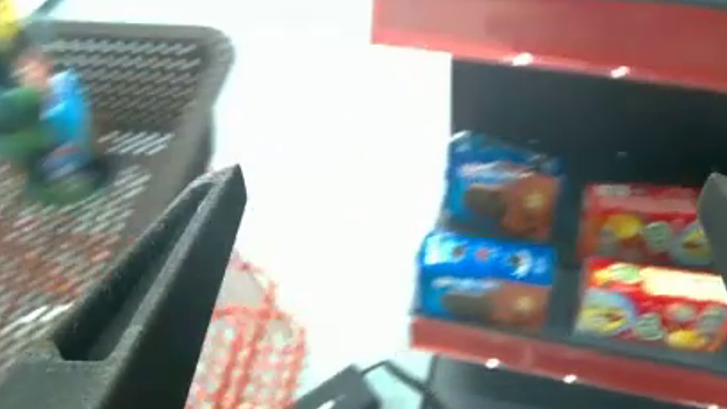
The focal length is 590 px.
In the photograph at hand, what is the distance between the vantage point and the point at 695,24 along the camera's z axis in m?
0.291

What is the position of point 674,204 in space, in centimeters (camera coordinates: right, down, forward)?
(32.0, 0.0, 57.3)

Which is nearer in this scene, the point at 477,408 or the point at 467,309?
the point at 467,309

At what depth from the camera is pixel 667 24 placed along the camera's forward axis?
0.969 ft

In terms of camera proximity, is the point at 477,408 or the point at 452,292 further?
the point at 477,408

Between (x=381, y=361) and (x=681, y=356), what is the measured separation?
1.974ft

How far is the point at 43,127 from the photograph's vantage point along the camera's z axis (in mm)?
370

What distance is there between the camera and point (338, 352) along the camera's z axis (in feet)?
3.704

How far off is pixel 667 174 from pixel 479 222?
217mm

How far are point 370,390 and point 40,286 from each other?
2.494 ft

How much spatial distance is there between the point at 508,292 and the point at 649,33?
31.0 cm

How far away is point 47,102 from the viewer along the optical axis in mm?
369

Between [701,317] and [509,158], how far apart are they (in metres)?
0.248

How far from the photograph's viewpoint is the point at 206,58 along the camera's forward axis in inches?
15.90

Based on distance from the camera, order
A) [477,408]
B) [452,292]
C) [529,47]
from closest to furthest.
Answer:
[529,47]
[452,292]
[477,408]

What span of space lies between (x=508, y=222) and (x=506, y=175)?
0.065m

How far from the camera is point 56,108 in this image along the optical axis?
37.4cm

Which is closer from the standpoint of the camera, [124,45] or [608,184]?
[124,45]

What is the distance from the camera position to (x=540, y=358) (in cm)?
60.5

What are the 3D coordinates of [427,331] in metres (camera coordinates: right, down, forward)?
(0.070, 0.137, 0.626)

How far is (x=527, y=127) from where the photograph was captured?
66.5 cm

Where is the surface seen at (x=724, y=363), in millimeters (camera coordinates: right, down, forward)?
(362, 159, 546)

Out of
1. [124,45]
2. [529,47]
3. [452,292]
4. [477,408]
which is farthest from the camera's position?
[477,408]
